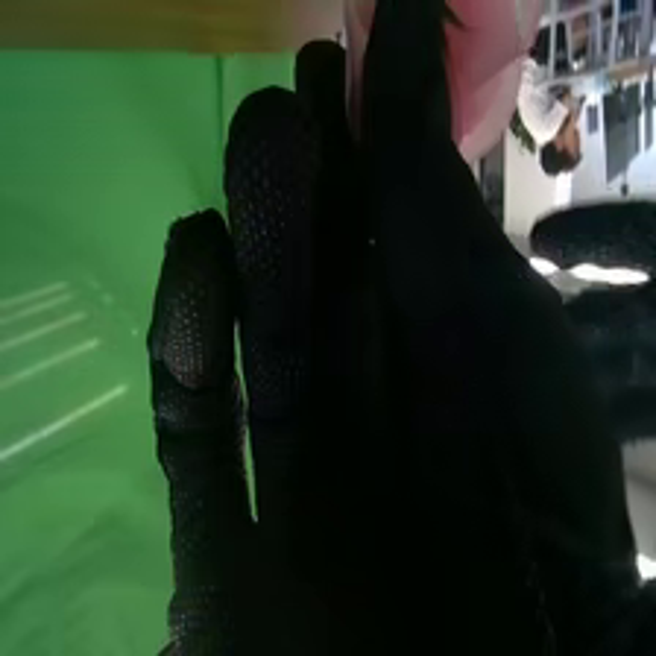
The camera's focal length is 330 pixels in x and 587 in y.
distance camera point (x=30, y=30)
24.5 centimetres
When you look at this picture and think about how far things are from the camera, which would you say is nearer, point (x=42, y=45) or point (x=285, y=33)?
point (x=42, y=45)
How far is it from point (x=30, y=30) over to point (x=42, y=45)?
1.7 centimetres
